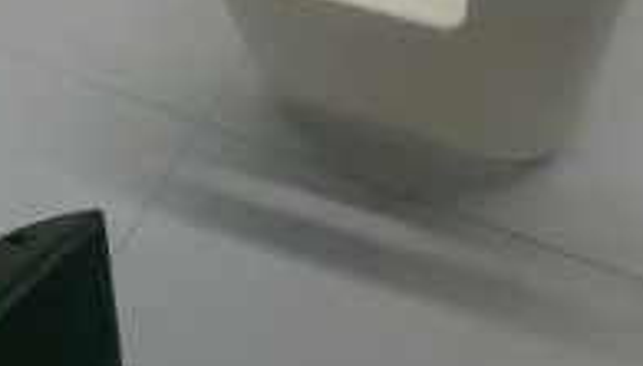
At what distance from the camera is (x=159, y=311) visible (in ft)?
0.583

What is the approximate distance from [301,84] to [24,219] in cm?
8.2

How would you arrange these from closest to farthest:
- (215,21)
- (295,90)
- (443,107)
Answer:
(443,107) → (295,90) → (215,21)

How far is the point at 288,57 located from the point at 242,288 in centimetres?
5.7

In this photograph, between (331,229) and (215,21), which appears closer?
(331,229)

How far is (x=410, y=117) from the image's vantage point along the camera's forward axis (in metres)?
0.174

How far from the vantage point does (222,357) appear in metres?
0.170

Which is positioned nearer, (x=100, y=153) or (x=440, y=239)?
(x=440, y=239)

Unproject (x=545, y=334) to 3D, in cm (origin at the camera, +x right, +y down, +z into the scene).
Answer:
(5.2, 3.5, 16.1)

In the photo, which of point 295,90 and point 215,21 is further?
point 215,21

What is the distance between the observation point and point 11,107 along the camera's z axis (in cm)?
21.5

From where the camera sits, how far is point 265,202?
188mm

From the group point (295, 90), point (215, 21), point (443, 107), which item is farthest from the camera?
point (215, 21)

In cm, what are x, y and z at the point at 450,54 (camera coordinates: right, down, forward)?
(2.6, -2.6, 14.3)

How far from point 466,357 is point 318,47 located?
0.078 m

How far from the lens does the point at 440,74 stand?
150 millimetres

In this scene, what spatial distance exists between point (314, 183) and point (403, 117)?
30 mm

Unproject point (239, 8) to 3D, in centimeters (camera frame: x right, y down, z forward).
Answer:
(-1.8, -3.9, 16.3)

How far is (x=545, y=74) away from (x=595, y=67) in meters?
0.018

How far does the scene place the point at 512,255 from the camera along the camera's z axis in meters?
0.171

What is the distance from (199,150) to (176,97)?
2.0cm

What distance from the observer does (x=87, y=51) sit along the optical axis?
221 mm

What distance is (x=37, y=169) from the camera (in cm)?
20.3
